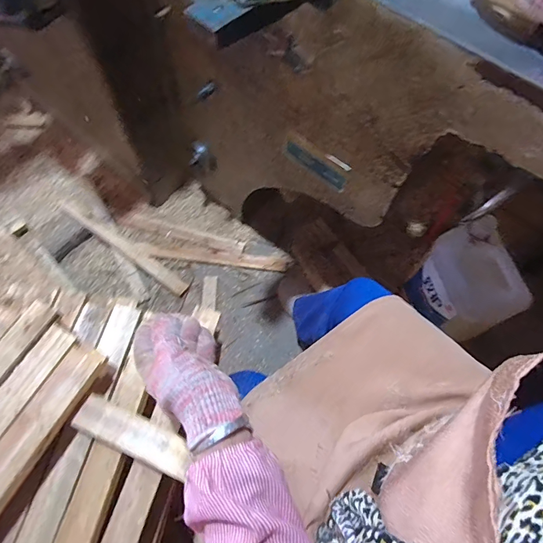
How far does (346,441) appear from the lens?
55.2 centimetres

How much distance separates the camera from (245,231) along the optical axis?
1244mm

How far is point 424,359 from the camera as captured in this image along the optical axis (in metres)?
0.61

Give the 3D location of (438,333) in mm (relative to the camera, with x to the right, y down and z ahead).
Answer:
(274, 101, 636)

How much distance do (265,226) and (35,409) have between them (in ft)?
2.90

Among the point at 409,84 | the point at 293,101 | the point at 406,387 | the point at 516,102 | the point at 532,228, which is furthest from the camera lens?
the point at 532,228

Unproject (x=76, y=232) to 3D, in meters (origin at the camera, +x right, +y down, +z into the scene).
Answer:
(-0.572, -0.113, 1.138)

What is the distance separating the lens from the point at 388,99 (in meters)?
0.56

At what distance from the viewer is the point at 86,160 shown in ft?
4.22

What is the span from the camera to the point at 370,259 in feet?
3.90

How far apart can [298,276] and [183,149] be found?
487 millimetres

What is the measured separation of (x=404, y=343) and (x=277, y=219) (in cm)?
68.7

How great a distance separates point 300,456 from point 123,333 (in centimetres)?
30.7

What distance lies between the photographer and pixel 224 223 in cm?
124.4

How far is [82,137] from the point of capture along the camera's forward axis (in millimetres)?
1288

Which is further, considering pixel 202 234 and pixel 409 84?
pixel 202 234

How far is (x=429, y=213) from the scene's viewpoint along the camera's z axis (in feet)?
4.13

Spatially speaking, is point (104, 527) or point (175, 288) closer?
point (104, 527)

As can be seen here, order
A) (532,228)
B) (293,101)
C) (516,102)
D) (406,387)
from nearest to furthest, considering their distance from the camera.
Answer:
1. (516,102)
2. (406,387)
3. (293,101)
4. (532,228)

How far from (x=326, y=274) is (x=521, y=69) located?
2.626ft

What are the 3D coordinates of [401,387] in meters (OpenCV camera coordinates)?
(0.197, 0.175, 0.586)

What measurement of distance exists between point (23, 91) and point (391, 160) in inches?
53.28

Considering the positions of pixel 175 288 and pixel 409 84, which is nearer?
pixel 409 84
